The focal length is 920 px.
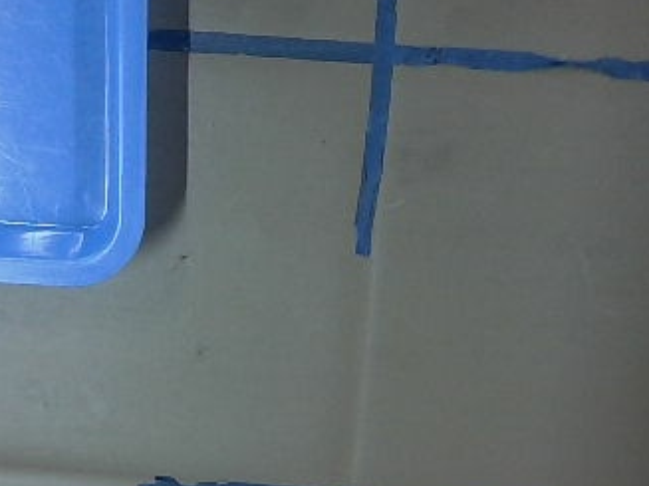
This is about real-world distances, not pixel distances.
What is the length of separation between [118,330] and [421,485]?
0.605 ft

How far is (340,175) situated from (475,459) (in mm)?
172

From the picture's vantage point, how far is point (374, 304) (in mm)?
482

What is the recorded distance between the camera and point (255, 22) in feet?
1.470

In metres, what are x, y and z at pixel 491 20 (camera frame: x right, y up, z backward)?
(0.081, 0.108, -0.446)

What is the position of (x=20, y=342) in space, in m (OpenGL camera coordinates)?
(-0.162, -0.053, -0.492)

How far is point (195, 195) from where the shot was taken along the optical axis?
1.542ft

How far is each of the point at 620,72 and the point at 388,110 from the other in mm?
114

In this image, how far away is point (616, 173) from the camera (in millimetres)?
463

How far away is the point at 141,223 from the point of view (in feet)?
1.452

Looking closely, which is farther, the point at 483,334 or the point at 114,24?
the point at 483,334

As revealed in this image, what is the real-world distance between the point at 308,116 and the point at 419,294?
10.9 centimetres

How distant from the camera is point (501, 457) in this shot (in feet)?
1.647

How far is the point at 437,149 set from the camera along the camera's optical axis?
18.19 inches

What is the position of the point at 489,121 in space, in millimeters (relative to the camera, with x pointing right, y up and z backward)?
(82, 60, -458)

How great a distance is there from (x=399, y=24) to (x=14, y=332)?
0.844 feet

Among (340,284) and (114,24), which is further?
(340,284)

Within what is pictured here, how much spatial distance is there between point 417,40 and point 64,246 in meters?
0.204

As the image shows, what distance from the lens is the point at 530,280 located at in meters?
0.478

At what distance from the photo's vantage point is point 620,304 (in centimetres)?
48.0
